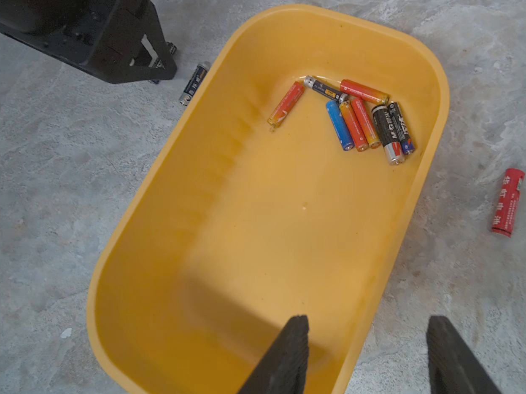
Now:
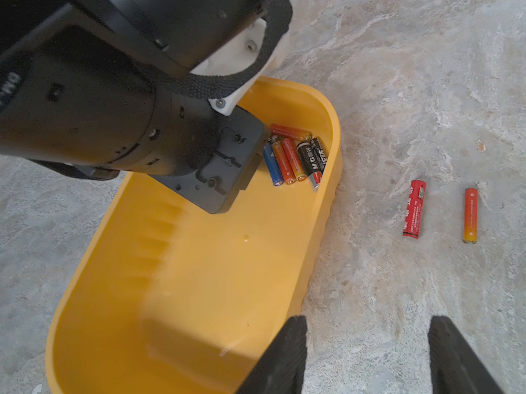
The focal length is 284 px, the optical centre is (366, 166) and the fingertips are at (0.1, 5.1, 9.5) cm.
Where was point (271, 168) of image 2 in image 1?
[339, 130]
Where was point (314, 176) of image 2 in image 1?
[393, 147]
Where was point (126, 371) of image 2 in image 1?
[167, 332]
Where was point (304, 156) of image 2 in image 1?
[381, 122]
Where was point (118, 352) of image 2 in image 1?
[159, 310]
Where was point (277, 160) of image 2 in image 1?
[347, 121]
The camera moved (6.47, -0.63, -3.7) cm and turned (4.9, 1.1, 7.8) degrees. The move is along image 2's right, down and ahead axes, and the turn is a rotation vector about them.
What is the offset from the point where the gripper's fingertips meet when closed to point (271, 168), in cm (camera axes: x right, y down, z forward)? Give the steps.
Same point in image 1: (339, 130)
Lens distortion: small
Without the rotation = (339, 130) rotated by (-4.9, -1.1, -7.8) degrees = (331, 159)
Shift in x = 331 - 271 = 60 px
Pixels from centre = 331 - 366 = -35 px
Depth = (focal length * move right - pixels from centre * move ahead) / shift = (284 * 6.47 - (-35) * (-3.7)) / 60 = (1837.48 - 129.5) / 60 = 1707.98 / 60 = 28.5 cm
Right of the camera = (x - centre x) * depth / focal length = (271 - 366) * 28.5 / 284 = -9.5 cm
Down from the camera = (y - centre y) * depth / focal length = (168 - 166) * 28.5 / 284 = 0.2 cm
From the fingertips = (right, down, depth) - fingertips = (-9.5, 0.2, 28.5) - (0.1, 5.1, 9.5) = (-9.6, -4.9, 19.0) cm
Would closing now pinch that exact spot? no
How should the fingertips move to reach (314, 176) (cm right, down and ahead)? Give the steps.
Same point in image 1: (393, 147)
Lens distortion: small
Without the rotation = (393, 147) rotated by (-4.9, -1.1, -7.8) degrees = (386, 168)
Shift in x = 386 - 314 = 72 px
Pixels from centre = 386 - 366 = 20 px
Depth = (focal length * move right - pixels from centre * move ahead) / shift = (284 * 6.47 - 20 * (-3.7)) / 72 = (1837.48 - (-74)) / 72 = 1911.48 / 72 = 26.5 cm
Right of the camera = (x - centre x) * depth / focal length = (314 - 366) * 26.5 / 284 = -4.9 cm
Down from the camera = (y - centre y) * depth / focal length = (176 - 166) * 26.5 / 284 = 0.9 cm
From the fingertips = (right, down, depth) - fingertips = (-4.9, 0.9, 26.5) - (0.1, 5.1, 9.5) = (-5.0, -4.2, 17.0) cm
Would closing now pinch that exact spot? no
